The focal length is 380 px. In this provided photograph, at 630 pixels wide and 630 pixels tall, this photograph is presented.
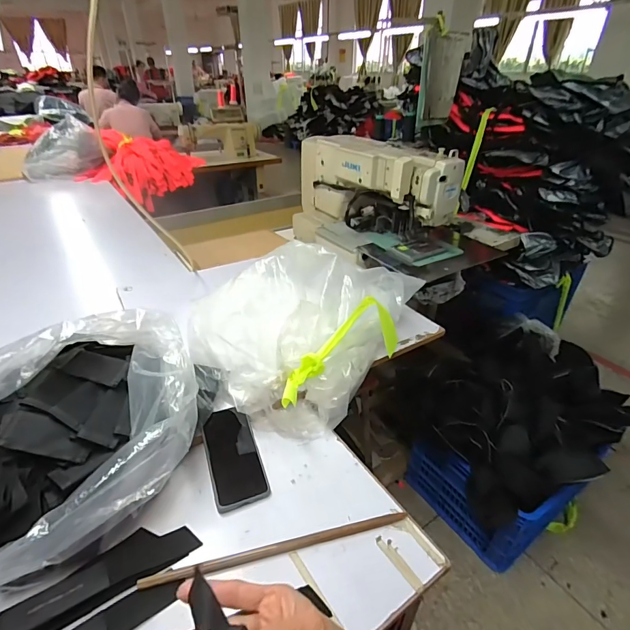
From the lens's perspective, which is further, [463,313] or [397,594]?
[463,313]

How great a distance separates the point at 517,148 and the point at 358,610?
162.1 centimetres

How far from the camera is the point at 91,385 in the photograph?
0.554 meters

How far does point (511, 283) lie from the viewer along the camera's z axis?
5.258ft

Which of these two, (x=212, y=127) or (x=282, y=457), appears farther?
(x=212, y=127)

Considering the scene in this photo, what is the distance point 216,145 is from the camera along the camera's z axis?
256.3cm

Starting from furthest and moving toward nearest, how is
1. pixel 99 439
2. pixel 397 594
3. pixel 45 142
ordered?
pixel 45 142
pixel 99 439
pixel 397 594

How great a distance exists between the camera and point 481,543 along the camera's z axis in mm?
1157

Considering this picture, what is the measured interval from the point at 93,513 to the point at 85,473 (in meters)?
0.053

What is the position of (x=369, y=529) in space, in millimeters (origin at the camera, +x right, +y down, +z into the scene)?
(75, 293, 516)

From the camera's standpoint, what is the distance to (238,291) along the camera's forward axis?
68.5 centimetres

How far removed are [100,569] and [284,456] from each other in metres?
0.274

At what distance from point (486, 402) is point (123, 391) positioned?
1.058 m

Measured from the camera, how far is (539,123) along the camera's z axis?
135.6 centimetres

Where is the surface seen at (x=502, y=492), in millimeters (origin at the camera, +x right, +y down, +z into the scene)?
(505, 477, 1017)

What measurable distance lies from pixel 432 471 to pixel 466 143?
135.9 centimetres

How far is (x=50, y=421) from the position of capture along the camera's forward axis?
502 mm

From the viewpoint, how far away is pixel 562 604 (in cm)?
106.3

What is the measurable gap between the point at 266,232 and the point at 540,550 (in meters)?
1.403

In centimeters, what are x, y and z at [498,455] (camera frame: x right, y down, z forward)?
(50.6, 38.8, 104.3)

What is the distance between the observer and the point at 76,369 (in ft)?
1.870

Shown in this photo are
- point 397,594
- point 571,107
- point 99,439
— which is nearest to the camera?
point 397,594

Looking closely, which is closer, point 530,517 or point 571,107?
point 530,517
